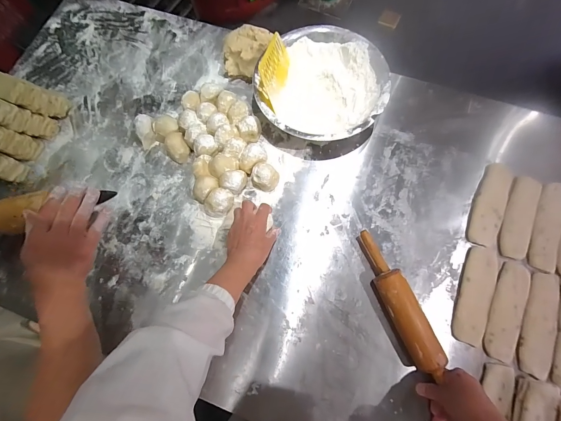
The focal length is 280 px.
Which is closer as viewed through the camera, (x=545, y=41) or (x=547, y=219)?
(x=547, y=219)

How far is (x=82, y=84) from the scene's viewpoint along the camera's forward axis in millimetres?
714

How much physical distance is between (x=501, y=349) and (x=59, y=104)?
3.490 feet

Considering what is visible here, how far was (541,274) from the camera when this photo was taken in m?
0.55

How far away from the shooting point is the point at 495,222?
57.3cm

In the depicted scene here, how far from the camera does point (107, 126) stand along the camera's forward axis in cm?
67.5

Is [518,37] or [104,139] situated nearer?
[104,139]

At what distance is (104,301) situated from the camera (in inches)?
22.15

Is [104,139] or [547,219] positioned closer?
[547,219]

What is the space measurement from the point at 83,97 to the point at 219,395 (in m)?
0.75

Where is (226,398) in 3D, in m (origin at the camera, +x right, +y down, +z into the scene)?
(-0.098, 0.340, 0.508)

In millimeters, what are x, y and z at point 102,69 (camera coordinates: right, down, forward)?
(-457, -363, 722)

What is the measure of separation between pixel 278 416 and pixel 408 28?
2.13m

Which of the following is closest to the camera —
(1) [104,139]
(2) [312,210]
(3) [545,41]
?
(2) [312,210]

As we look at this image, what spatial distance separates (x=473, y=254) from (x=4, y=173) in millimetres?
1003

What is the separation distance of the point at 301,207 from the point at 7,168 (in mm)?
650

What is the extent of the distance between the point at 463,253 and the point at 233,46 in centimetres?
67.4

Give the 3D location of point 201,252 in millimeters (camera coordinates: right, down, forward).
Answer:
(-161, 86, 576)

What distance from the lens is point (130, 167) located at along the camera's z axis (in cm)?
64.2

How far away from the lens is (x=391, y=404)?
1.621 feet

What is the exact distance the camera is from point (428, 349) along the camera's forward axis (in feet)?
1.53

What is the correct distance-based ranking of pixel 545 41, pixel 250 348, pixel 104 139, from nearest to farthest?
pixel 250 348 → pixel 104 139 → pixel 545 41

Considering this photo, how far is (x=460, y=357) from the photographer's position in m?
0.50
